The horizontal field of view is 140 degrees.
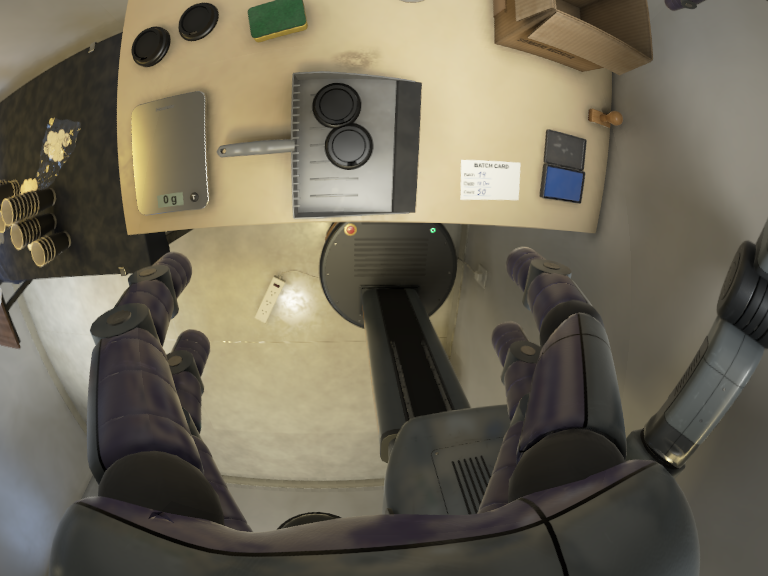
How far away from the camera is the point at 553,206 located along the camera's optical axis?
0.591 m

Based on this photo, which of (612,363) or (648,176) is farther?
(648,176)

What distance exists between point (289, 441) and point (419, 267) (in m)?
1.650

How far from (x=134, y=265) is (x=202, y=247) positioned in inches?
28.60

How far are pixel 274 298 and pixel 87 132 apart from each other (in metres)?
1.162

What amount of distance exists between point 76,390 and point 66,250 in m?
2.168

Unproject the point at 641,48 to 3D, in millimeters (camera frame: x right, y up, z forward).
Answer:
(441, 410, 295)

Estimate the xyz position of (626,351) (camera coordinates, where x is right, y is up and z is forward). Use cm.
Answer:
(52.7, -13.8, 53.4)

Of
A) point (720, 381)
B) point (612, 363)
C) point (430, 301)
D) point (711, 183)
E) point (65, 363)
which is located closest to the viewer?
point (612, 363)

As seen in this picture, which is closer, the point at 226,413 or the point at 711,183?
the point at 711,183

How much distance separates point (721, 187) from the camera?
0.281m

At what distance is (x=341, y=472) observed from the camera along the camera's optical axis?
7.480ft

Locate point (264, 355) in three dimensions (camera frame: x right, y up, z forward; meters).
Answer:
(-0.695, -0.392, 1.714)

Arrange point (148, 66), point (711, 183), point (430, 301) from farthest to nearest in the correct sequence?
point (430, 301), point (148, 66), point (711, 183)

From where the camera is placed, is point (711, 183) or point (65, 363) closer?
point (711, 183)

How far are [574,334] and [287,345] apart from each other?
1764 mm

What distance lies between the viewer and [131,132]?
0.408 meters

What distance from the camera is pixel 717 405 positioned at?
0.209m

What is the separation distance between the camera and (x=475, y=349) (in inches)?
55.28

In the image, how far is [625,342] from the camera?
539 millimetres

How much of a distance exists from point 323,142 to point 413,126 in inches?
6.23

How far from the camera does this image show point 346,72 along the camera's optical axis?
1.467 feet

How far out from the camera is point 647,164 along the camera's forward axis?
1.454ft
